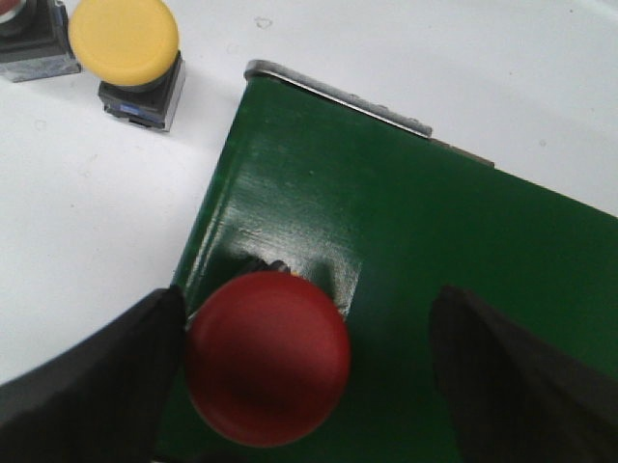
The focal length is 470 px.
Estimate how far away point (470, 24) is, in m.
0.288
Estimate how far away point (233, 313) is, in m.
0.111
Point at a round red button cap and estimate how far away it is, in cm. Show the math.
Pixel: (267, 357)
Edges: (205, 419), (328, 296)
Size in pixels = √((328 − 205)² + (419 − 296)²) = 174 px
Real size ≈ 4.2 cm
Distance from the camera = focal length × real size / size in pixels = 470 × 4.2 / 174 = 11.3 cm
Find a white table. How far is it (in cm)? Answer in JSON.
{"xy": [88, 223], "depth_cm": 23.8}
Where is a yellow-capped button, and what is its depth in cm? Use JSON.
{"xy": [131, 54], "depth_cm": 17.6}
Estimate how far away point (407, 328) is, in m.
0.193
